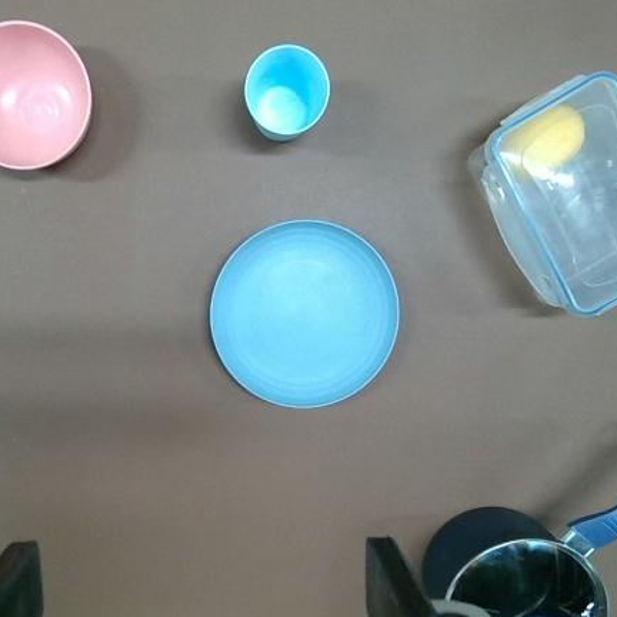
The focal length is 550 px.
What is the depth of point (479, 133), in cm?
57.4
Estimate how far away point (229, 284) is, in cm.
59.0
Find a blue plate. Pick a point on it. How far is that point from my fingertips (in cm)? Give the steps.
Where the fingertips would meet: at (205, 546), depth ~ 16.4 cm
Blue plate: at (304, 313), depth ~ 60.2 cm
Forward = object depth - fingertip depth = 60.2 - 16.4 = 43.8 cm
Right of the fingertips ~ 7.9 cm
Down from the fingertips ~ -9.4 cm
Distance = sqrt(forward**2 + right**2 + down**2) = sqrt(43.8**2 + 7.9**2 + (-9.4)**2) = 45.5 cm
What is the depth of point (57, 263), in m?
0.595
